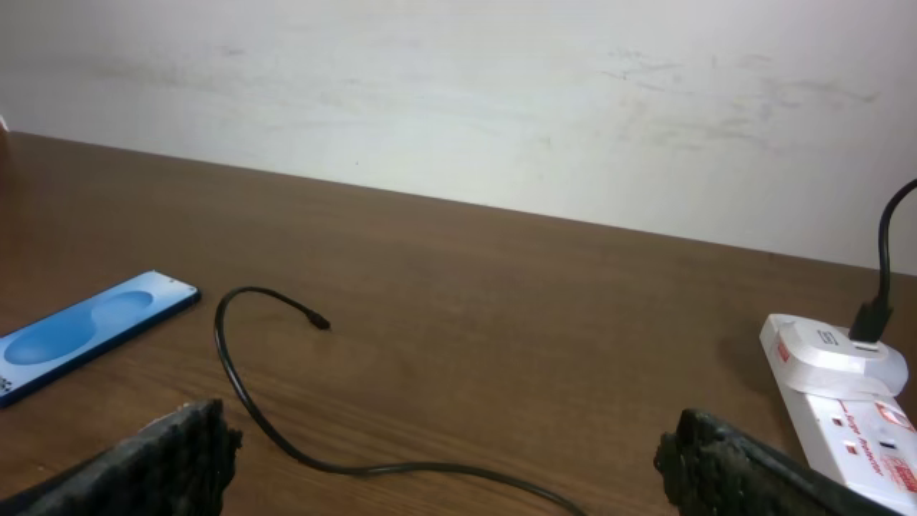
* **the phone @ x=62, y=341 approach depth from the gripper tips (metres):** 0.22
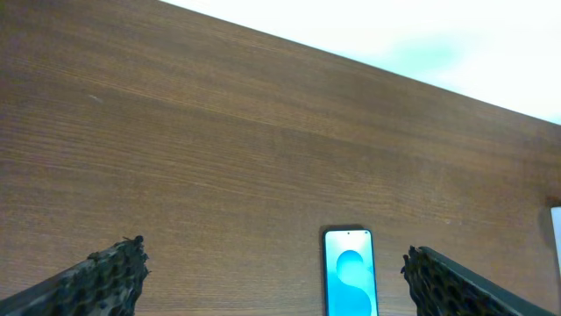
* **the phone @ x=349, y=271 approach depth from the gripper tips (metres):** 0.21
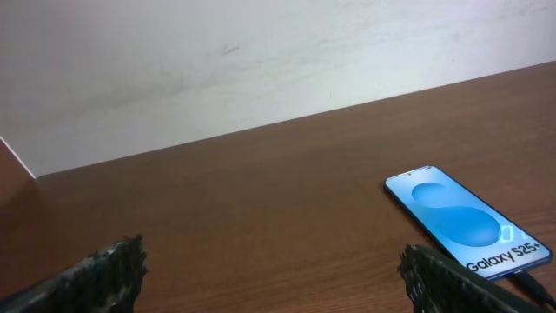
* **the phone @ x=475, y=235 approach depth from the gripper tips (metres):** 0.14
